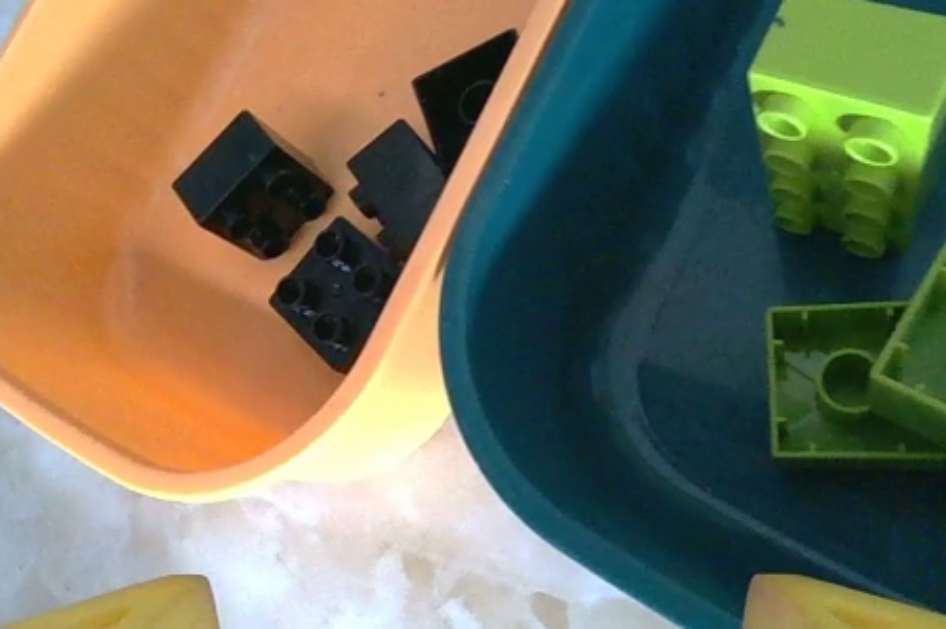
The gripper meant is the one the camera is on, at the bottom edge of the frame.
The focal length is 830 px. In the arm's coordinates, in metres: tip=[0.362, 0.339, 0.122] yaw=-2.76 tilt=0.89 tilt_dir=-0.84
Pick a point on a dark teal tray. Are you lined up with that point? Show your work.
Dark teal tray: at (617, 267)
Where the gripper would land if lowered straight down: (665, 619)
Offset right in the picture ≈ -0.002 m
Offset up in the picture ≈ 0.082 m
Picture right, in the arm's axes = (cos(yaw), sin(yaw)) = (cos(-2.76), sin(-2.76)) = (-0.928, -0.372)
Picture up, in the arm's axes = (-sin(yaw), cos(yaw)) = (0.372, -0.928)
Move = offset right × picture right + offset up × picture up = -0.002 × (-0.928, -0.372) + 0.082 × (0.372, -0.928) = (0.032, -0.075) m
Goal = tip + move = (0.362, 0.339) + (0.032, -0.075) = (0.394, 0.264) m
Length of the move = √(0.032² + (-0.075)²) = 0.082 m
Lined up (within 0.02 m)? 0.082 ≥ 0.02, so no
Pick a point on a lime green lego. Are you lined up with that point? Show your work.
Lime green lego: at (856, 78)
Where the gripper would land if lowered straight down: (665, 619)
Offset right in the picture ≈ 0.054 m
Offset up in the picture ≈ 0.085 m
Picture right, in the arm's axes = (cos(yaw), sin(yaw)) = (cos(-2.76), sin(-2.76)) = (-0.928, -0.372)
Picture up, in the arm's axes = (-sin(yaw), cos(yaw)) = (0.372, -0.928)
Move = offset right × picture right + offset up × picture up = 0.054 × (-0.928, -0.372) + 0.085 × (0.372, -0.928) = (-0.018, -0.099) m
Goal = tip + move = (0.362, 0.339) + (-0.018, -0.099) = (0.344, 0.240) m
Length of the move = √((-0.018)² + (-0.099)²) = 0.101 m
Lined up (within 0.02 m)? 0.101 ≥ 0.02, so no
